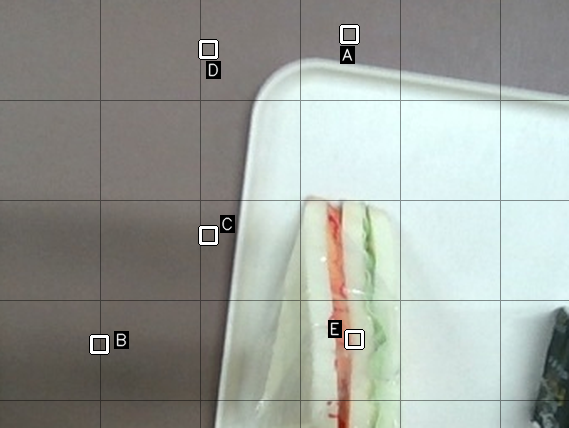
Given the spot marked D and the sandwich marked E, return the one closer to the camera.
The sandwich marked E
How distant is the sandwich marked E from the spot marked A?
Approx. 165mm
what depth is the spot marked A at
Approx. 360mm
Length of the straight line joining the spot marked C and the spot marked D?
Approx. 101mm
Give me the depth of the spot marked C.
Approx. 372mm
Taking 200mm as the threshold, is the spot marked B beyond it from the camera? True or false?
True
